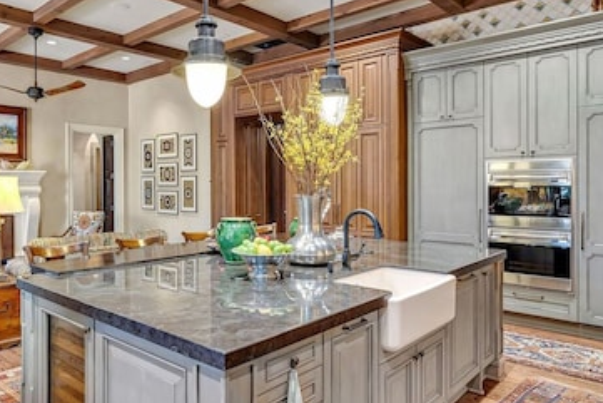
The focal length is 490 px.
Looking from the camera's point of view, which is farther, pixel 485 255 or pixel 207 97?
pixel 485 255

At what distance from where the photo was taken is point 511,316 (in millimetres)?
4714

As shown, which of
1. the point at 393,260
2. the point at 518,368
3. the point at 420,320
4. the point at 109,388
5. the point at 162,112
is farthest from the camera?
the point at 162,112

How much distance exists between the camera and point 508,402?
9.96 feet

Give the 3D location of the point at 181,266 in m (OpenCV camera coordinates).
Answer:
(-0.66, 0.35, 2.59)

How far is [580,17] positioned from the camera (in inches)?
159

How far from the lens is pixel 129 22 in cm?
534

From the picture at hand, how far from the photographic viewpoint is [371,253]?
318 cm

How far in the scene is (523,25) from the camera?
483 cm

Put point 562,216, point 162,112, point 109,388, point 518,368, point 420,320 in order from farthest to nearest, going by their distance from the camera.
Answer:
point 162,112, point 562,216, point 518,368, point 420,320, point 109,388

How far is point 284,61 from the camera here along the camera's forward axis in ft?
18.5

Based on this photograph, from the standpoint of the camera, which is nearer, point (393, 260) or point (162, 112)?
point (393, 260)

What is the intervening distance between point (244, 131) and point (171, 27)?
1.58 meters

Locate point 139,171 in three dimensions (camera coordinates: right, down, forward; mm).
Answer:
(-2767, -510, 7966)

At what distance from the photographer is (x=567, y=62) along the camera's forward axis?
423 cm

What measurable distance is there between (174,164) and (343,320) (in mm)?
6082

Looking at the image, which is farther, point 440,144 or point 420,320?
point 440,144

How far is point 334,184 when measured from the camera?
539 centimetres

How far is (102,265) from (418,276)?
1.66 m

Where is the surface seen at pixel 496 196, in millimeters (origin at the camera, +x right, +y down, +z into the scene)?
(1709, -49, 4569)

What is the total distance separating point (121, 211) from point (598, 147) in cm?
681

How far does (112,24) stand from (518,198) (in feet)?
15.1

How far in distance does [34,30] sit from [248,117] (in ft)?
8.68
